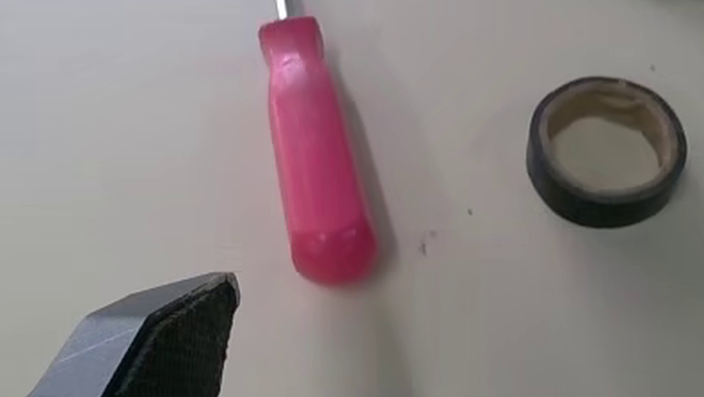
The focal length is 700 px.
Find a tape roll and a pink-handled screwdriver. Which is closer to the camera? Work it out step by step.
Tape roll: pixel (616, 100), depth ≈ 19.1 cm
Pink-handled screwdriver: pixel (324, 200), depth ≈ 16.2 cm
Comparison: 16.2 < 19.1
Answer: pink-handled screwdriver
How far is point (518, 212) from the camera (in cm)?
18.2
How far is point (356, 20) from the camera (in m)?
0.221
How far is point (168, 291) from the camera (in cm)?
8.9
